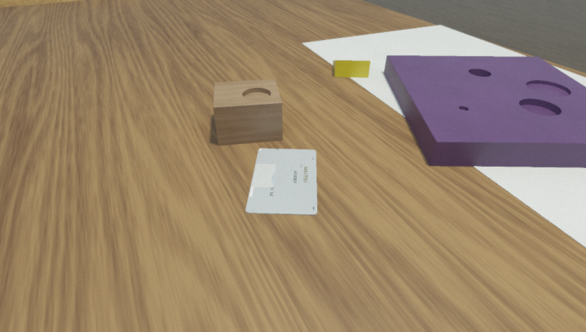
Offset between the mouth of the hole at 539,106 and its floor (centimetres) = 0.7
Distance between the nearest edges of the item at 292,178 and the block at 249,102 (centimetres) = 1.2
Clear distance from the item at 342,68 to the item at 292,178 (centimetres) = 17.8
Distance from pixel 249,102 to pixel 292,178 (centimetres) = 8.2
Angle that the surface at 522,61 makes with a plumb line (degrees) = 90
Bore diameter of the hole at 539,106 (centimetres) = 3.7
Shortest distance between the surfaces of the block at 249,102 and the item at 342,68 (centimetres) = 12.7
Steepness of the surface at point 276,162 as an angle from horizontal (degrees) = 0
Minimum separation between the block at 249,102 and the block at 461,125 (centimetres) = 13.2
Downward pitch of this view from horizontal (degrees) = 37
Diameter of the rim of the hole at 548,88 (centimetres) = 4.2
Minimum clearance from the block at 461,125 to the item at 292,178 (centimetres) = 10.0
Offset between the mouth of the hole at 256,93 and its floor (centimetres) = 0.5
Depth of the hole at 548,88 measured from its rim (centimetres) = 0.4
